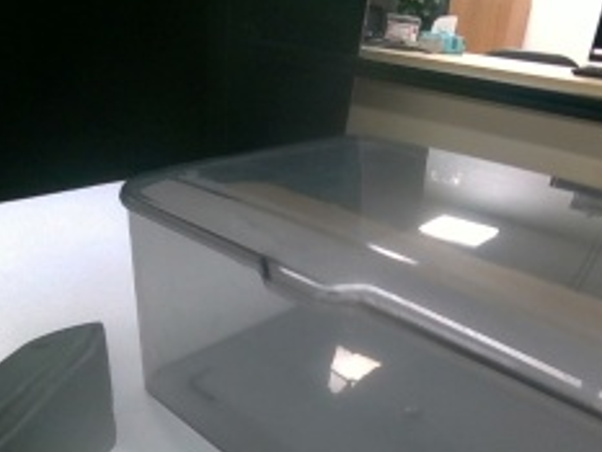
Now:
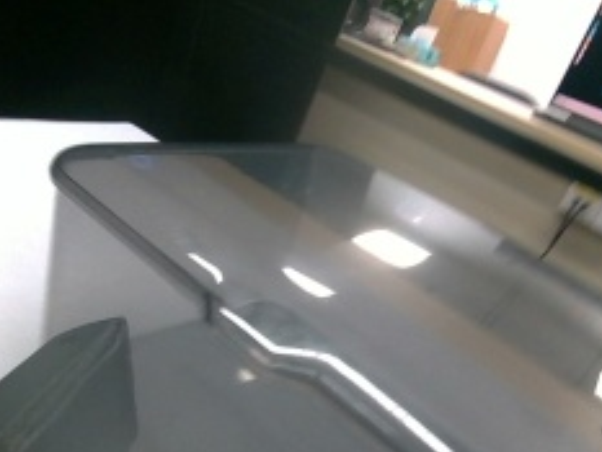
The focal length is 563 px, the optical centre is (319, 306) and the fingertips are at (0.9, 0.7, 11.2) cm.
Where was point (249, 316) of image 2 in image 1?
[304, 269]
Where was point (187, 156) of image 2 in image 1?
[236, 165]
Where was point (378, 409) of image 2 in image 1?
[441, 324]
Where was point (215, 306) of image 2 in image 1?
[272, 266]
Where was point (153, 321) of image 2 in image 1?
[240, 319]
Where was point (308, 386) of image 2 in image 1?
[356, 307]
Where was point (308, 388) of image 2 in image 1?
[357, 309]
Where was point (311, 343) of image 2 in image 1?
[356, 275]
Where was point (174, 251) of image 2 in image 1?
[228, 232]
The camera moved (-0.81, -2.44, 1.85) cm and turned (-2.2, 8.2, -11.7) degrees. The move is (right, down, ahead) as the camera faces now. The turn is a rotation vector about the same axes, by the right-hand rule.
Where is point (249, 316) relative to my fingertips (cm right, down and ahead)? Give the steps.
Match in image 1: (304, 269)
Lens distortion: small
Corrected for the turn = (304, 269) rotated by (2.2, -8.2, 11.7) degrees = (233, 236)
Shift in y = 236 − 316 = -80 px
Pixels from centre = 236 − 306 = -70 px
Depth = (focal length × move down − pixels from centre × move ahead) ÷ shift = (563 × (-2.44) − (-70) × 1.85) ÷ (-80) = (-1373.72 − (-129.5)) ÷ (-80) = -1244.22 ÷ (-80) = 15.6 cm
Right of the camera = (x − centre x) × depth ÷ focal length = (249 − 319) × 15.6 ÷ 563 = -1.9 cm
Down from the camera = (y − centre y) × depth ÷ focal length = (316 − 306) × 15.6 ÷ 563 = 0.3 cm
From the fingertips = (right, down, depth) − fingertips = (-1.9, 0.3, 15.6) − (0.9, 0.7, 11.2) = (-2.8, -0.4, 4.4) cm
Between the fingers? no
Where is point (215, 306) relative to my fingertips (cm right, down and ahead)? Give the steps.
Match in image 1: (272, 266)
Lens distortion: small
Corrected for the turn = (272, 266) rotated by (2.2, -8.2, 11.7) degrees = (201, 226)
Shift in y = 226 − 306 = -80 px
Pixels from centre = 226 − 306 = -80 px
Depth = (focal length × move down − pixels from centre × move ahead) ÷ shift = (563 × (-2.44) − (-80) × 1.85) ÷ (-80) = (-1373.72 − (-148)) ÷ (-80) = -1225.72 ÷ (-80) = 15.3 cm
Right of the camera = (x − centre x) × depth ÷ focal length = (215 − 319) × 15.3 ÷ 563 = -2.8 cm
Down from the camera = (y − centre y) × depth ÷ focal length = (306 − 306) × 15.3 ÷ 563 = 0.0 cm
From the fingertips = (right, down, depth) − fingertips = (-2.8, 0.0, 15.3) − (0.9, 0.7, 11.2) = (-3.7, -0.7, 4.1) cm
Between the fingers? no
